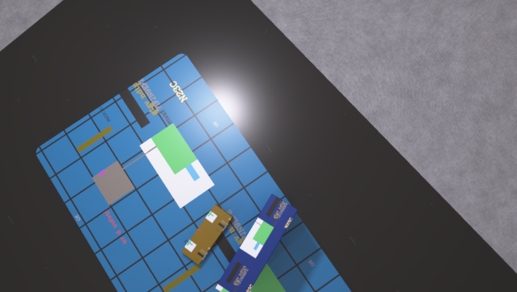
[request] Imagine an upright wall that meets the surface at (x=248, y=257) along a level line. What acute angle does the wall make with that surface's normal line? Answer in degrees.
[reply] ~0 degrees
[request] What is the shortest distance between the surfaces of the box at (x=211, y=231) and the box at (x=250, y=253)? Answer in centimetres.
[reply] ~3.2 centimetres
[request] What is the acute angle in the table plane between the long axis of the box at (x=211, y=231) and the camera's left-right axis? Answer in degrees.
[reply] ~55 degrees
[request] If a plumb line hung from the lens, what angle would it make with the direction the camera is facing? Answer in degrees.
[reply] ~8 degrees
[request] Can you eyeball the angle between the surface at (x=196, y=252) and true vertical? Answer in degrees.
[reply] ~90 degrees
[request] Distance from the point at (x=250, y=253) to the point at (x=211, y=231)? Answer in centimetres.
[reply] ~11.2 centimetres
